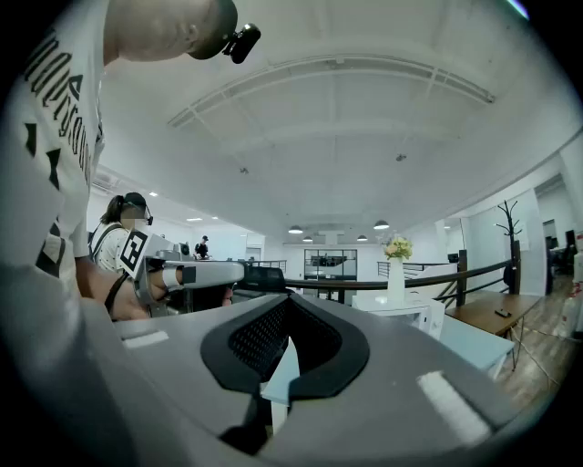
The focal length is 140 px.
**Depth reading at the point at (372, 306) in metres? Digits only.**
0.6

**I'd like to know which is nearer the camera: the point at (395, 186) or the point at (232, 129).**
point at (232, 129)

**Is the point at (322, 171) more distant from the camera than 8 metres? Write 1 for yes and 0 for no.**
0

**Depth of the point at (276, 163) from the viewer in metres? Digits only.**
3.1

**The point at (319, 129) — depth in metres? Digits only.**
2.3

